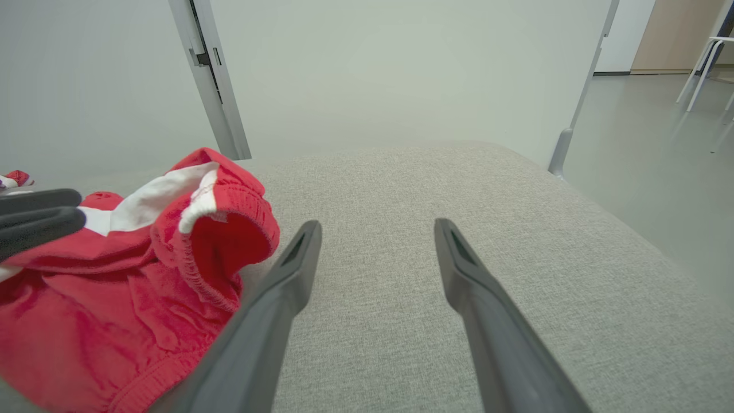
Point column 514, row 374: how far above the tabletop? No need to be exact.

123 mm.

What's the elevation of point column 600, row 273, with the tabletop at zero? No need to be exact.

0 mm.

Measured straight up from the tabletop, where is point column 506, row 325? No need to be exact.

123 mm.

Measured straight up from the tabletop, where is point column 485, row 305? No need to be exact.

122 mm.

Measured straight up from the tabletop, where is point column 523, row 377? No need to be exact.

123 mm.

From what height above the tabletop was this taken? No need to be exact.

183 mm.

